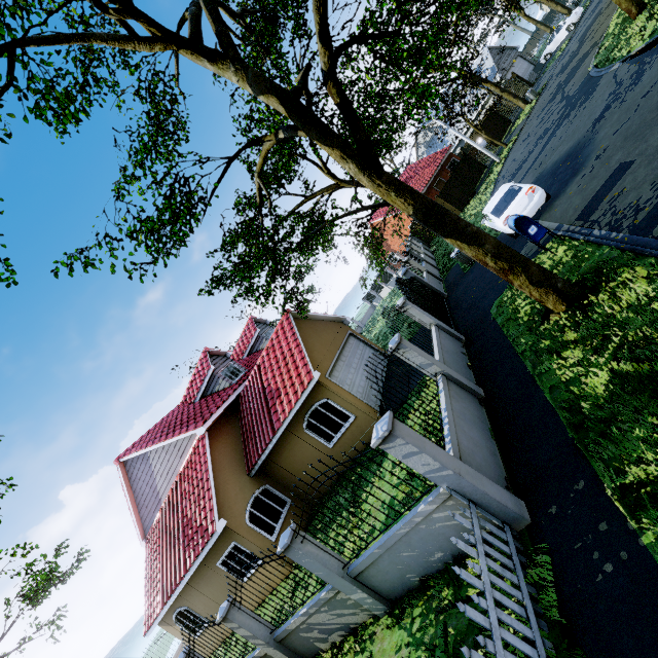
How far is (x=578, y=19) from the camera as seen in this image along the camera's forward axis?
3219 centimetres

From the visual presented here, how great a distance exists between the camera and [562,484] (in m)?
4.55

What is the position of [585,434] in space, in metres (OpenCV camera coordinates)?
(3.67, 1.51, 4.71)

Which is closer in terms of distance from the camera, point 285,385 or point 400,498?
point 400,498

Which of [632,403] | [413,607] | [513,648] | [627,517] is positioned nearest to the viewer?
[627,517]

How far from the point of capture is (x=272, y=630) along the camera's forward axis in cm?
756

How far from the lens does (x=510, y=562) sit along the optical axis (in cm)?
420

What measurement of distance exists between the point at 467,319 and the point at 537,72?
41.3 metres

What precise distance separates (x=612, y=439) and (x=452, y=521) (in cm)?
251

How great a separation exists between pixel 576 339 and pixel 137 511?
22.7m

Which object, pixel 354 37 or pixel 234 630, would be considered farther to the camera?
pixel 234 630

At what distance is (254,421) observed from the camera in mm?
15336

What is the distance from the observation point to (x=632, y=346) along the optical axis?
16.0 ft

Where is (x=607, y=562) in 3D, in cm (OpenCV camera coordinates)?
(299, 251, 354)

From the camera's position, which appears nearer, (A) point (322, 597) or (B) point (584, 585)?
(B) point (584, 585)

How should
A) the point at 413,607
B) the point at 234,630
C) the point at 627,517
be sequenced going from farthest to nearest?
the point at 234,630 → the point at 413,607 → the point at 627,517

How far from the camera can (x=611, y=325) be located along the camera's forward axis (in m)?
5.54

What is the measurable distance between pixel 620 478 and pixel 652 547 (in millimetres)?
710

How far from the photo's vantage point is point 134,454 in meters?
16.8

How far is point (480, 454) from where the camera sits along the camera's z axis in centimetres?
573

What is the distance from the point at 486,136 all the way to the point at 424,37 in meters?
23.1

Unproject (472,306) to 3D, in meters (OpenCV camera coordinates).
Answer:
(5.24, -0.81, 12.02)

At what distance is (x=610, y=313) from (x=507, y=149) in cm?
2661
